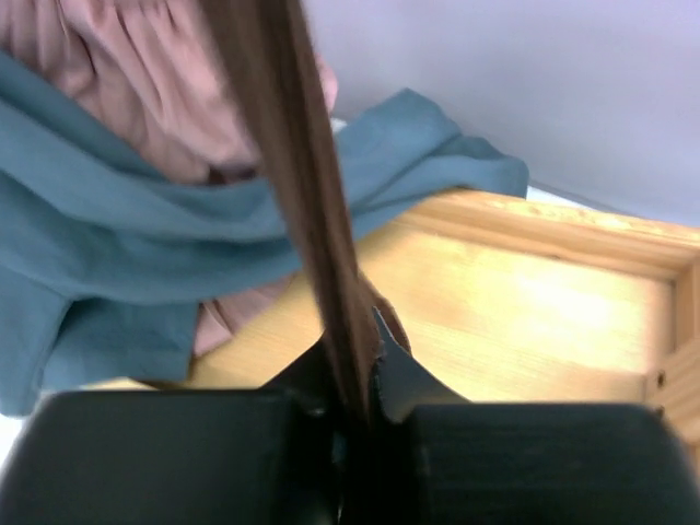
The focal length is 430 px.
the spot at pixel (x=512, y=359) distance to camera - 306 millimeters
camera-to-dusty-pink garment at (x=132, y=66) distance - 251 millimeters
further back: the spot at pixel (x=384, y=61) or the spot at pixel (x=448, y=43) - the spot at pixel (x=384, y=61)
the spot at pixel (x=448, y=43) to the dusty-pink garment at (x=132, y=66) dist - 256 millimeters
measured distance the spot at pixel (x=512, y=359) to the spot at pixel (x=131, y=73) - 312 millimeters
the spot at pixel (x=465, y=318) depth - 329 millimeters
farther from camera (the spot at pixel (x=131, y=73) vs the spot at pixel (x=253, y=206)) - the spot at pixel (x=253, y=206)
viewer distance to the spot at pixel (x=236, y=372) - 330 millimeters
